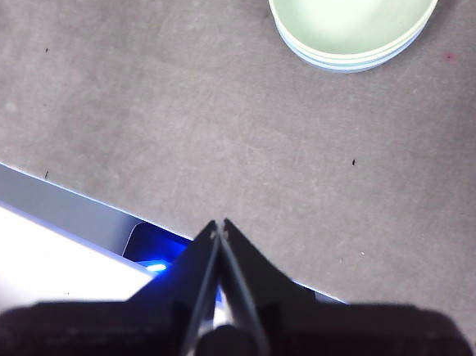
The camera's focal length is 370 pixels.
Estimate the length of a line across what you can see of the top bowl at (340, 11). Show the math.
Physical size ≈ 12.2 cm
Edges: (272, 12), (431, 12)
Size in the image = 431 − 272 = 159 px
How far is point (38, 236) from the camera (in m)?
0.430
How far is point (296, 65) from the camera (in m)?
0.387
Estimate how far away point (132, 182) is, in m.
0.414
